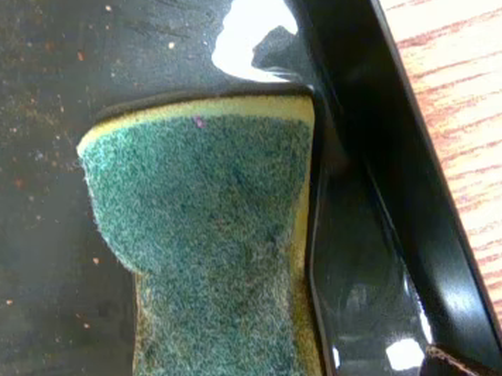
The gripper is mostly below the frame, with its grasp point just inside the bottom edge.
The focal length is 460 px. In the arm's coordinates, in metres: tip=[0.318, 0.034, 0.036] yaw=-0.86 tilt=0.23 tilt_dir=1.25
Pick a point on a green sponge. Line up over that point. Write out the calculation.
Green sponge: pixel (222, 272)
Where the gripper would land: (203, 330)
Offset right in the image ≈ 0.005 m
Offset up in the image ≈ 0.015 m
Image right, in the arm's axes = (cos(yaw), sin(yaw)) = (cos(-0.86), sin(-0.86)) = (0.652, -0.758)
Image up, in the arm's axes = (-sin(yaw), cos(yaw)) = (0.758, 0.652)
Move = offset right * image right + offset up * image up = 0.005 * (0.652, -0.758) + 0.015 * (0.758, 0.652) = (0.015, 0.006) m
New position = tip + move = (0.318, 0.034) + (0.015, 0.006) = (0.333, 0.040) m
Length of the move = sqrt(0.015^2 + 0.006^2) = 0.016 m
Lined up already (within 0.02 m)? 0.016 < 0.02, so yes
